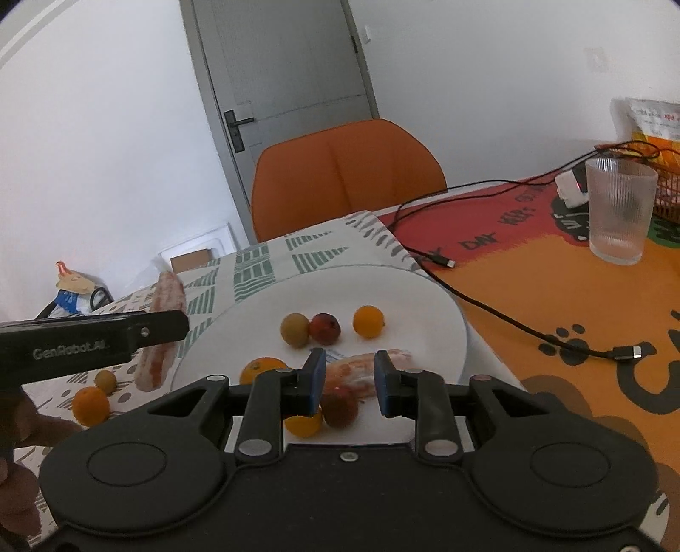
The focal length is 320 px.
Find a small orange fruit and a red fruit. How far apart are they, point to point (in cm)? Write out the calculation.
Small orange fruit: pixel (369, 319), depth: about 23.8 cm
Red fruit: pixel (324, 328), depth: about 24.4 cm
Gap across the image: about 3.5 cm
Depth gap = 24.4 - 23.8 = 0.6 cm
Straight-line distance = sqrt(gap across the image^2 + depth gap^2) = sqrt(3.5^2 + 0.6^2) = 3.6 cm
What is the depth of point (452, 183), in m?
1.175
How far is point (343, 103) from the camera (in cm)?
153.4
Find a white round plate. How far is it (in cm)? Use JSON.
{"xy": [423, 321], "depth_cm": 21.8}
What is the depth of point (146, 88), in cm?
121.6
